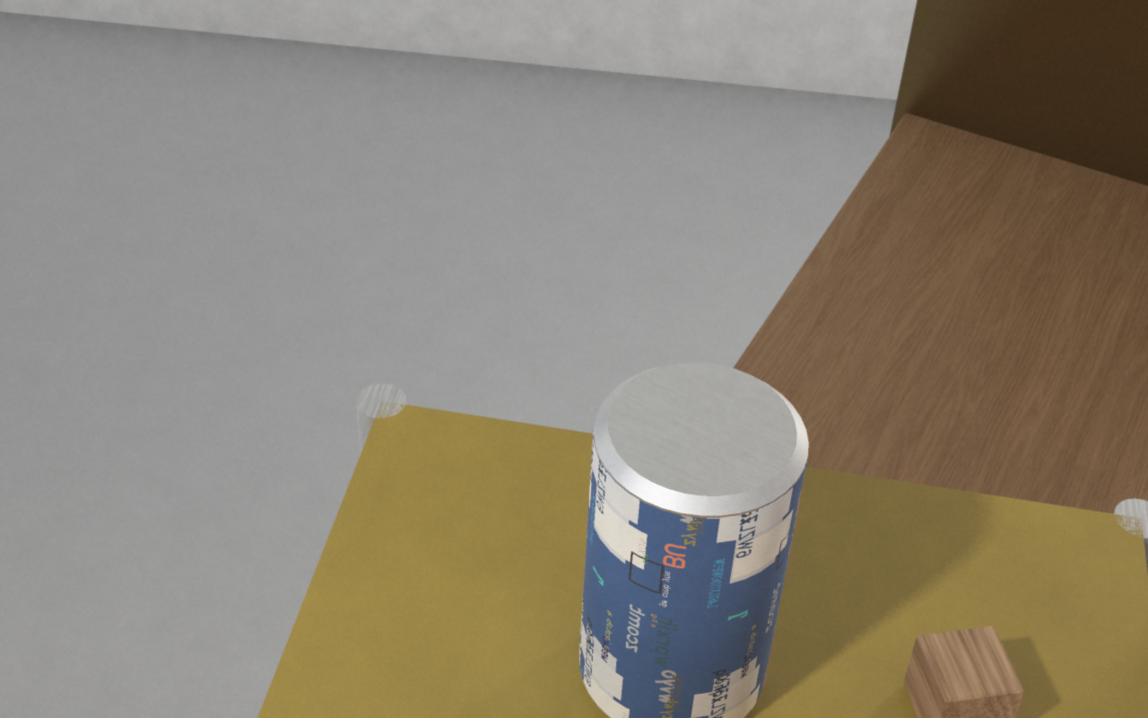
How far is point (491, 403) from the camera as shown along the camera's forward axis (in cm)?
255.7

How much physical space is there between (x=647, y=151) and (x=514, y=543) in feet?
8.253

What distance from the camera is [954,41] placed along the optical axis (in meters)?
1.466

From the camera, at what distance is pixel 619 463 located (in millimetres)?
482

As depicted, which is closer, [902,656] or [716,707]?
[716,707]

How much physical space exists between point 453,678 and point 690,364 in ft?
0.483

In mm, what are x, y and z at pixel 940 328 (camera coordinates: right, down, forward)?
(296, -24, 1304)

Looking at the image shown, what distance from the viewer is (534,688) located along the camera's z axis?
0.567m

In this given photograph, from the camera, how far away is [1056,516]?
637 millimetres

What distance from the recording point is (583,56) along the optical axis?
10.728 ft

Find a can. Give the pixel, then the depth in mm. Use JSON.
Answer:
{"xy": [687, 540], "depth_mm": 480}

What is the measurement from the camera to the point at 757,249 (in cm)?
287.3

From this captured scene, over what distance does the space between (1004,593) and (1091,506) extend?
597 mm

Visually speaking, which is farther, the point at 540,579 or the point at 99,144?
the point at 99,144

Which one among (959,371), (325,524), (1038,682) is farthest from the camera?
(325,524)

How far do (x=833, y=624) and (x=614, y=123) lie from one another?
261.5 centimetres

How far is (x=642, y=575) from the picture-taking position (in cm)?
49.7

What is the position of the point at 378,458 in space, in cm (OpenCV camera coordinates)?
(-7.9, 4.0, 64.7)
